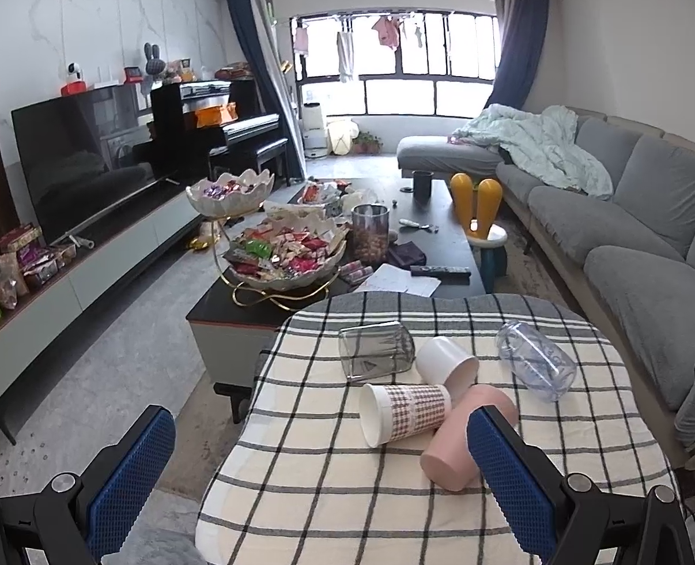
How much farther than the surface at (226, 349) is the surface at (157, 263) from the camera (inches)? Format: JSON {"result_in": 46.9}
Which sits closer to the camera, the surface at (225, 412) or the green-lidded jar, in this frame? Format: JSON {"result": null}
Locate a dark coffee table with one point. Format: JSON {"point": [223, 308]}
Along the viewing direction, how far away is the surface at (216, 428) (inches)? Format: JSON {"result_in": 37.5}
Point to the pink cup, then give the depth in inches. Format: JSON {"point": [458, 450], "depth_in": 12.1}
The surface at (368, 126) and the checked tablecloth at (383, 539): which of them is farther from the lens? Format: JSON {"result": "surface at (368, 126)"}
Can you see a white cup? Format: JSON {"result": true}
